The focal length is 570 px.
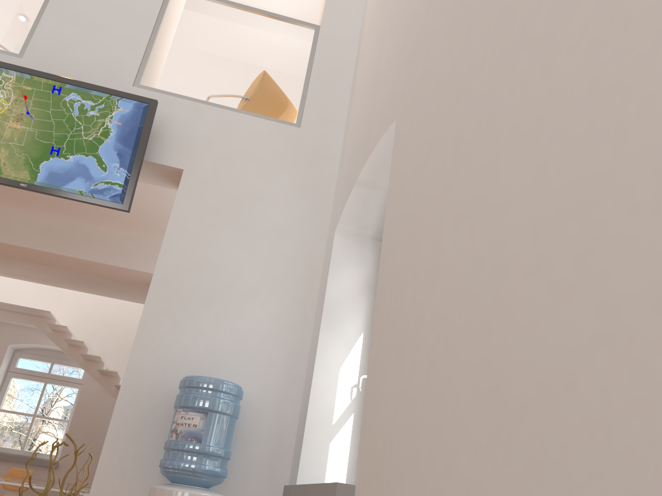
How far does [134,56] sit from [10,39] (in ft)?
2.91

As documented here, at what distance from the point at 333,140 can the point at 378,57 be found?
98cm

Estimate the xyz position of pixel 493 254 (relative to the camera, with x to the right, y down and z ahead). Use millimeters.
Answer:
(375, 14, 1322)

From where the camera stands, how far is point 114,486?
3.30 meters

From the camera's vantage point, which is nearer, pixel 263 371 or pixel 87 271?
pixel 263 371

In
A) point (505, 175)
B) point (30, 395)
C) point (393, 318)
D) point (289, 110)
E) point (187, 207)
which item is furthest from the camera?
point (30, 395)

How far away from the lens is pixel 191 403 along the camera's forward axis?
10.4 ft

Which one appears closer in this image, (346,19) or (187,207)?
(187,207)

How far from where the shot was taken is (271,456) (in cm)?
354

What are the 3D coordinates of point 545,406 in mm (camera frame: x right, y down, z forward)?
(368, 271, 981)

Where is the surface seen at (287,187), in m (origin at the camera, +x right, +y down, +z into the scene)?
(-0.33, -0.45, 4.29)

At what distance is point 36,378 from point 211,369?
7344mm

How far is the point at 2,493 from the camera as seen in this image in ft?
28.1

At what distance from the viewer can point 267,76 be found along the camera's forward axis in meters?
4.67

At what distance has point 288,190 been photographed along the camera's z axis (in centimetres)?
428

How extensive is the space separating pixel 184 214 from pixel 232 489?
1.84 m

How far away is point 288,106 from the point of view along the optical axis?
15.1ft

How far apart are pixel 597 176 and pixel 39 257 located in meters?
6.51

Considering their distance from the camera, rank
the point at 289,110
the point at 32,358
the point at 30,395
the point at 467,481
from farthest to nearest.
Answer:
the point at 30,395 → the point at 32,358 → the point at 289,110 → the point at 467,481

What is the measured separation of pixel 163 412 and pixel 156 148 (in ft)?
6.16

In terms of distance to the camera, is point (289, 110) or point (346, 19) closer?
point (289, 110)

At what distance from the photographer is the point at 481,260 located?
1.38 metres

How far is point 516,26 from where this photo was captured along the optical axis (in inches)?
58.6
